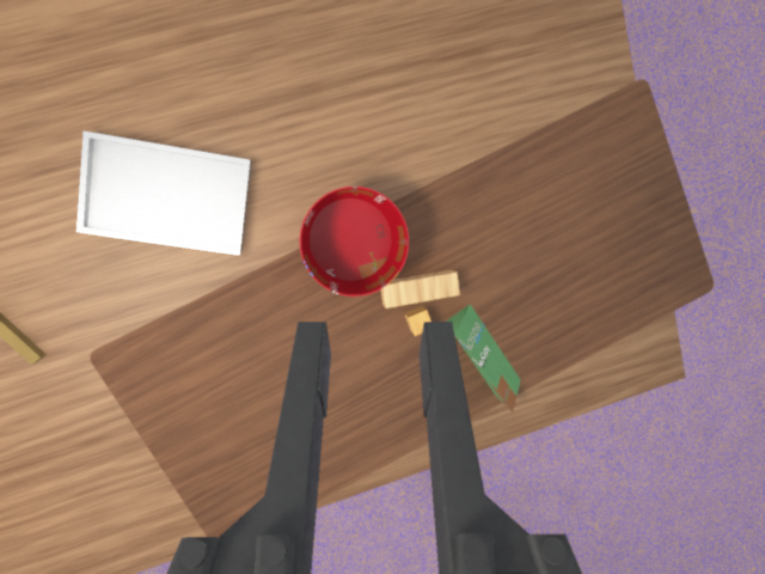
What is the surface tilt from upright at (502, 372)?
39°
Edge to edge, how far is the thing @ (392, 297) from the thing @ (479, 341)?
1in
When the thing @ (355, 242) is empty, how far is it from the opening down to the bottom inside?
2in
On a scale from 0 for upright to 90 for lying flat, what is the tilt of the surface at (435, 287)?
90°
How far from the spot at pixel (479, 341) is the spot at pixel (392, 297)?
4in
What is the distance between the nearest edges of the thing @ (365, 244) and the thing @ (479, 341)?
4in
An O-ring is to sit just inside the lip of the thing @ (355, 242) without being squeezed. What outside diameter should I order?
4in
